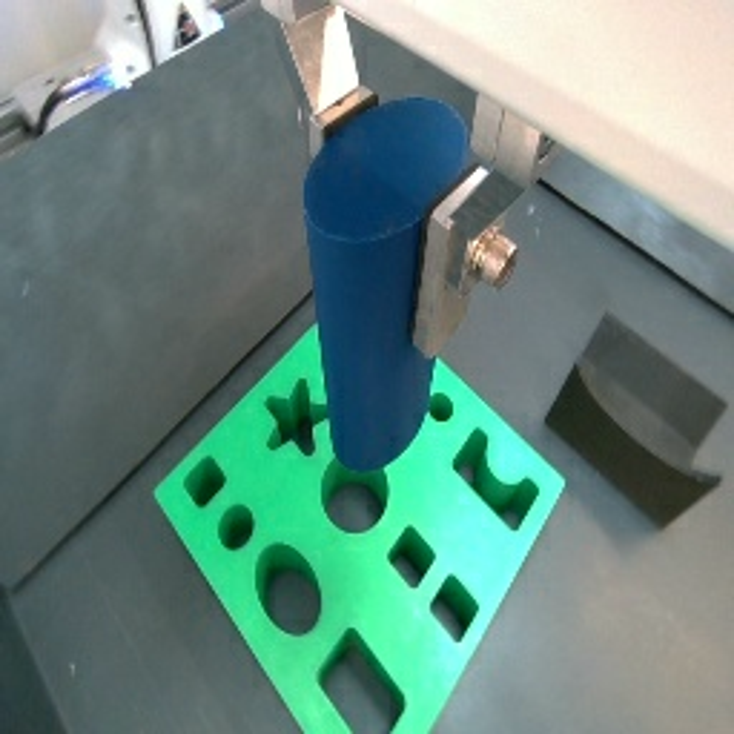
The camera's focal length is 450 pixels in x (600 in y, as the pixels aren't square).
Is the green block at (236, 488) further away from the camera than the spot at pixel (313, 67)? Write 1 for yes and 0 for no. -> 1
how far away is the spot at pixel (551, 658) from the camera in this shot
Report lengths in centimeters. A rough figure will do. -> 35 centimeters, roughly.
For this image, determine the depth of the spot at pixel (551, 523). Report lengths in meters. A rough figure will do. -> Close to 0.39 meters.
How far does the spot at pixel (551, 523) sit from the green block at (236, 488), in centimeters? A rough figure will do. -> Just about 27 centimeters.
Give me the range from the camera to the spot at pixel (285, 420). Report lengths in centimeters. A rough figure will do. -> 41 centimeters, roughly.
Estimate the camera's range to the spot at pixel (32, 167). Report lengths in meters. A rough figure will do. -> Its depth is about 0.34 meters.
